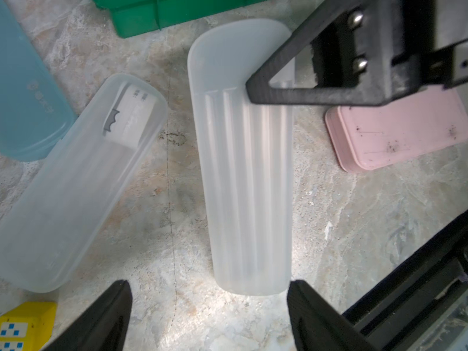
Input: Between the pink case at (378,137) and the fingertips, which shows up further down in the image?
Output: The fingertips are further down in the image.
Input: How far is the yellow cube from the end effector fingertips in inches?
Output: Around 6.8 inches, I'd say.
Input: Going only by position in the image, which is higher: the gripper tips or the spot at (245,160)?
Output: In the image, the spot at (245,160) appears higher than the gripper tips.
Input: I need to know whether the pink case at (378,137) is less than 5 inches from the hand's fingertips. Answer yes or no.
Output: no
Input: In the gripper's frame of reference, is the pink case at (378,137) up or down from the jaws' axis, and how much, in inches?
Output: It's 0.8 inches up.
